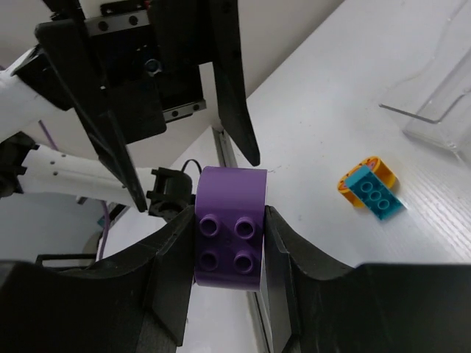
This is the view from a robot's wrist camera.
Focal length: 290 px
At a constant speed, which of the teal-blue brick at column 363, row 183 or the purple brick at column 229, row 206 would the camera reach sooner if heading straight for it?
The purple brick.

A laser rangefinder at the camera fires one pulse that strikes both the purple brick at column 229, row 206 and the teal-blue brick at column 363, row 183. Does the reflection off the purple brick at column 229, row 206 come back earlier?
Yes.

